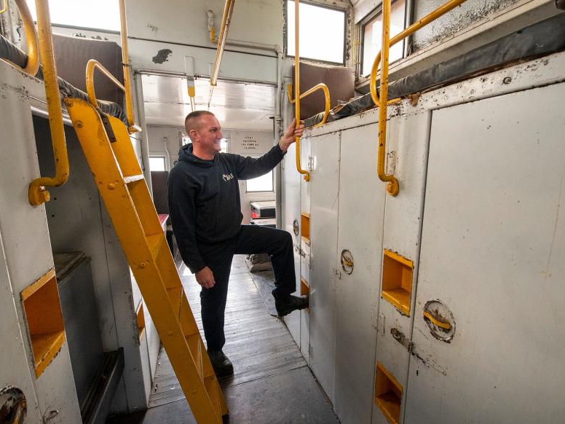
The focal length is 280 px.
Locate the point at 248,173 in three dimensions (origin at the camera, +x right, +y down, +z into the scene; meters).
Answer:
(-0.33, -0.39, 2.88)

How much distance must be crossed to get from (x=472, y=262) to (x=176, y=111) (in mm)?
5896

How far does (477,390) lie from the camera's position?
101 centimetres

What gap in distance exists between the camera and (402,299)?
144 centimetres

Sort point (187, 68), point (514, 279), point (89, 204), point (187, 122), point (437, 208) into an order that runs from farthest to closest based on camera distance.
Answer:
1. point (187, 68)
2. point (187, 122)
3. point (89, 204)
4. point (437, 208)
5. point (514, 279)

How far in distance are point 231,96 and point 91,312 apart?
3.33 meters

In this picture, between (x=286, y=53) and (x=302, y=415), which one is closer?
(x=302, y=415)

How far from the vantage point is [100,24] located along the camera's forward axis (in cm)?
303

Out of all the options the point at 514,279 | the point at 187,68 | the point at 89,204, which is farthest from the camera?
the point at 187,68

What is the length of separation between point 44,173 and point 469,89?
8.58ft

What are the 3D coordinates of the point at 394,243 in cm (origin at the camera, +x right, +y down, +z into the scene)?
(60, 17, 143)

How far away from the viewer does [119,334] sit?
239 centimetres

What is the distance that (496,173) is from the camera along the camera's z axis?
899mm

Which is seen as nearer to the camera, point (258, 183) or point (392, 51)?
point (392, 51)

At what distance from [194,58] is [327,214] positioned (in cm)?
238

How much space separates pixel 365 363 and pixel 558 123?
1.64 metres

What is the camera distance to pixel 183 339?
1.48 meters

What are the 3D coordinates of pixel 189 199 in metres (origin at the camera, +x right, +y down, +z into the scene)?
(-0.76, -0.10, 2.40)

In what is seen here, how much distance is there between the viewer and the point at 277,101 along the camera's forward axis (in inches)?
139

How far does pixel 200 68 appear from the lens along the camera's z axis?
3.19 metres

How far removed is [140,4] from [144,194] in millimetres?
2363

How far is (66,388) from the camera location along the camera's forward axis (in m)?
1.24

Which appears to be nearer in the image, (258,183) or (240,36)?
(240,36)
